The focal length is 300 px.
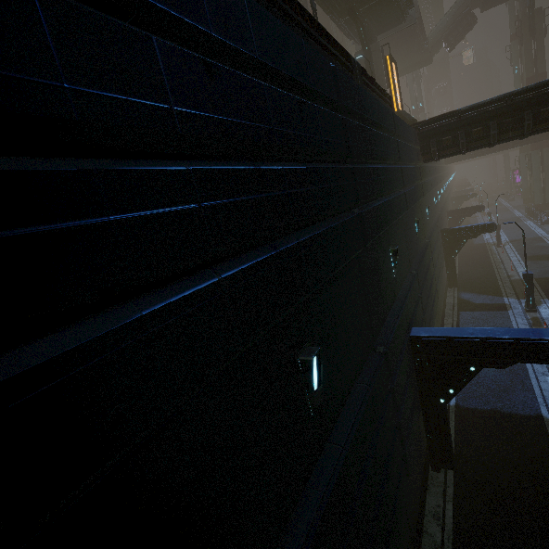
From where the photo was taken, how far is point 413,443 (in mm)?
8081

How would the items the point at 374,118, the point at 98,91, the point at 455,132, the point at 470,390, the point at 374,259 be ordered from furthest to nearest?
the point at 455,132 → the point at 470,390 → the point at 374,118 → the point at 374,259 → the point at 98,91

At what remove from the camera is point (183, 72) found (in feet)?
7.82

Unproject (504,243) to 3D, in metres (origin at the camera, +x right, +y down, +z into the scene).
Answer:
(26.00, -3.51, 32.73)

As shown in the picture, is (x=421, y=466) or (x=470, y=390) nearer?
(x=421, y=466)

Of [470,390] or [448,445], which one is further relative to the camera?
[470,390]

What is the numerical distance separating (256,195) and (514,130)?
17.6 metres

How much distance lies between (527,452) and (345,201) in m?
10.9

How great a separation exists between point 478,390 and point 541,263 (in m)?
19.1

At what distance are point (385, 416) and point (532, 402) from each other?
970cm

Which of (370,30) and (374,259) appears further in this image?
(370,30)

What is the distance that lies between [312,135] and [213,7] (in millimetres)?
2016

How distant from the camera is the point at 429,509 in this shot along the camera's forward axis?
347 inches

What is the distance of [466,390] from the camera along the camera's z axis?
510 inches

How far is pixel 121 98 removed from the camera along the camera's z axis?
193 centimetres

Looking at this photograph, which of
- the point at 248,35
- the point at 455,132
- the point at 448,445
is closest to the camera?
the point at 248,35

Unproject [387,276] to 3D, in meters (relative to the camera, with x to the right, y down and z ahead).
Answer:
(3.18, 0.06, 8.26)

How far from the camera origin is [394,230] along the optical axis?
381 inches

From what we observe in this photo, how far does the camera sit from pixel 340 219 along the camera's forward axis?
5.14 metres

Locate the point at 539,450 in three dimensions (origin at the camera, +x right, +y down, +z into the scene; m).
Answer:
(8.69, 5.75, 9.65)

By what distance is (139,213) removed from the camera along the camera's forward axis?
1972 millimetres

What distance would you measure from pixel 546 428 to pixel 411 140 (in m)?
12.6

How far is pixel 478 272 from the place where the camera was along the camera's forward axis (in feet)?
86.0
